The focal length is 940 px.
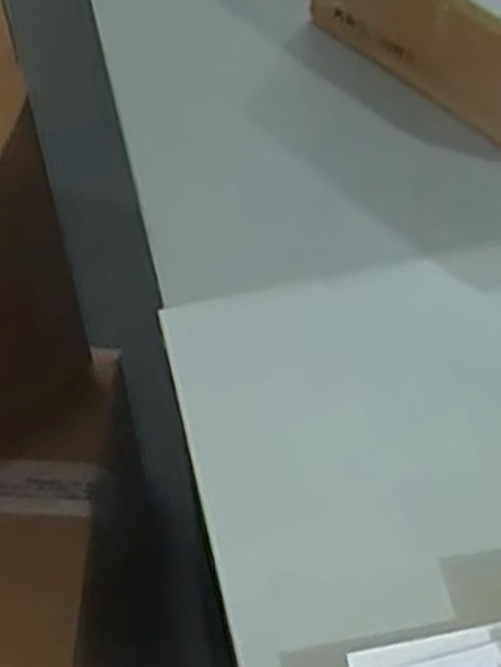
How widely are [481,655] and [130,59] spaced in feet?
1.188

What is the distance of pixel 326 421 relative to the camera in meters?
0.421

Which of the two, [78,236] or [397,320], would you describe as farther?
[78,236]

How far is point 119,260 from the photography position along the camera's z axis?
1400mm

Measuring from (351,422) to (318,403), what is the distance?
0.017 metres

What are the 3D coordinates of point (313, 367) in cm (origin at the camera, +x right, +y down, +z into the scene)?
(2.9, 1.5, 43.0)

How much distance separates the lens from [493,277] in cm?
44.9

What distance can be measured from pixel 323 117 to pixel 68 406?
1.214ft

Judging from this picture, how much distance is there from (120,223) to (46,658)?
0.714 m

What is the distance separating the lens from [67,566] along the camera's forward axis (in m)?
0.792

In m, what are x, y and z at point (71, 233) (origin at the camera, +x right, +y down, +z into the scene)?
(-0.261, -0.148, 1.367)

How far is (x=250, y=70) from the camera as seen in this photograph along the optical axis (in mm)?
525

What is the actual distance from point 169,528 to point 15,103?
1.664 feet

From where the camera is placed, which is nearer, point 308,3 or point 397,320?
point 397,320

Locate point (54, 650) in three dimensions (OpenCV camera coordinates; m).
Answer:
(-0.163, 0.262, 0.799)

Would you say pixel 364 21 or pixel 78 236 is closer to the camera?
pixel 364 21

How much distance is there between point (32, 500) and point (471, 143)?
0.490 meters

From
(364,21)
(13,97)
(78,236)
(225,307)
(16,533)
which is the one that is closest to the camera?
(225,307)

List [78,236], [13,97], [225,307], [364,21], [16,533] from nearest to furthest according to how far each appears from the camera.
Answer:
[225,307]
[364,21]
[13,97]
[16,533]
[78,236]

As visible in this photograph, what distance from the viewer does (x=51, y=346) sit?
0.863 m

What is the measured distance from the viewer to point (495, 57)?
17.61 inches

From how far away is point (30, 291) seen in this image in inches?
32.33

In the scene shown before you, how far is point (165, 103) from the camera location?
1.707ft
